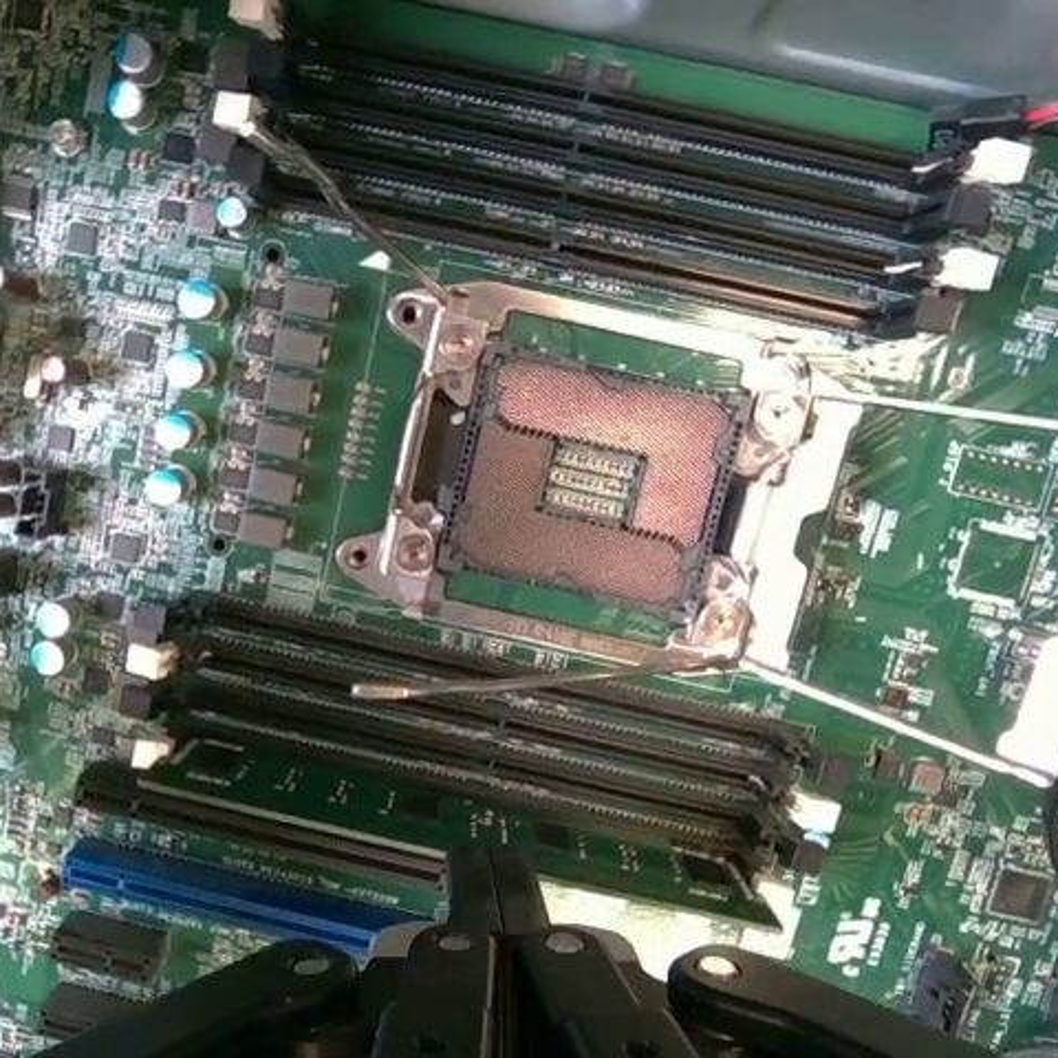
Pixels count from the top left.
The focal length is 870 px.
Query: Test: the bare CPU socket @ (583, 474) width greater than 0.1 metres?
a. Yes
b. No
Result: b. No
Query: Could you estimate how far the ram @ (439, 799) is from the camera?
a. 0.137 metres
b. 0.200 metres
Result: b. 0.200 metres
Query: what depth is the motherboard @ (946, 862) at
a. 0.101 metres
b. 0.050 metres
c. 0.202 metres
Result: c. 0.202 metres
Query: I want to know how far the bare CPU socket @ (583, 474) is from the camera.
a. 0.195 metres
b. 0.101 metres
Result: a. 0.195 metres
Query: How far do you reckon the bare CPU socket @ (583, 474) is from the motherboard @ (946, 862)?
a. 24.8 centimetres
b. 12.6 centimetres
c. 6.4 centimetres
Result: b. 12.6 centimetres
